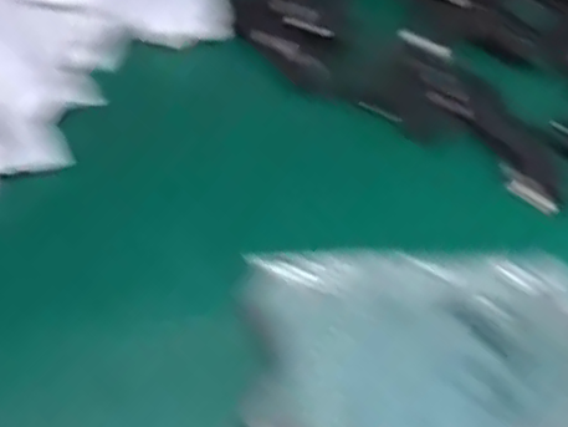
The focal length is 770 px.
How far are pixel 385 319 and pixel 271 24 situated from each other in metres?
0.24

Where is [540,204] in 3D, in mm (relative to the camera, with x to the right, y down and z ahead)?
(170, -5, 545)

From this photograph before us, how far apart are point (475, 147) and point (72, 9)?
0.30m

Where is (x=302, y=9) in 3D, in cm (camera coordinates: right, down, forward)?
(1.2, -14.9, 58.1)

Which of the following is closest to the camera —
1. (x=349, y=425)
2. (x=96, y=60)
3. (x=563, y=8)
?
(x=349, y=425)

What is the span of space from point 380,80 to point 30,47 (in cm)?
24.8

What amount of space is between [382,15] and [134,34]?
0.18 meters

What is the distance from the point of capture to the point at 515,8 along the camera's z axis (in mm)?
608

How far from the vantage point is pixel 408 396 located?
43.6 centimetres

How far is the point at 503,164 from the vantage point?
0.55m

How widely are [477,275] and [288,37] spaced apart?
0.717 feet

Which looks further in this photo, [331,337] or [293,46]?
[293,46]

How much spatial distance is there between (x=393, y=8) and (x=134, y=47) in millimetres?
191

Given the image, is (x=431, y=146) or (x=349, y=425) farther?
(x=431, y=146)

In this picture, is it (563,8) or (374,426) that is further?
(563,8)

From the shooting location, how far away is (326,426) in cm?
42.2

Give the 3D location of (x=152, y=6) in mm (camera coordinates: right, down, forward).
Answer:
(-97, -151, 567)

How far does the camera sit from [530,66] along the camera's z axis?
58.3 cm

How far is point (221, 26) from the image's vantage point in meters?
0.59

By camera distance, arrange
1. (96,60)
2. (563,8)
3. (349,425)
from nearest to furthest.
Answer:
(349,425)
(96,60)
(563,8)

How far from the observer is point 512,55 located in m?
0.58

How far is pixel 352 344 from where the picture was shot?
0.44m

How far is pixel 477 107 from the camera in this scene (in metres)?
0.57
